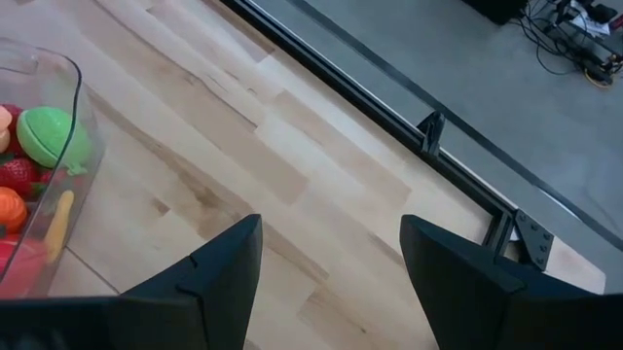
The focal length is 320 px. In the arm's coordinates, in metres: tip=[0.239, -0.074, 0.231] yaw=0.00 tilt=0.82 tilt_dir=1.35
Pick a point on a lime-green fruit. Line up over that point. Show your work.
Lime-green fruit: pixel (44, 122)
Going straight down, the gripper lands at: (268, 287)
Offset right in the picture ≈ -0.223 m
Offset up in the picture ≈ 0.136 m
Picture right, in the arm's axes = (cos(yaw), sin(yaw)) = (cos(0.00), sin(0.00)) = (1.000, 0.000)
Picture up, in the arm's axes = (-sin(yaw), cos(yaw)) = (0.000, 1.000)
Move = offset right * picture right + offset up * picture up = -0.223 * (1.000, 0.000) + 0.136 * (0.000, 1.000) = (-0.223, 0.136) m
New position = tip + move = (0.239, -0.074) + (-0.223, 0.136) = (0.016, 0.062) m
Distance to move = sqrt((-0.223)^2 + 0.136^2) = 0.261 m
Lined up already (within 0.02 m)? 0.261 >= 0.02, so no
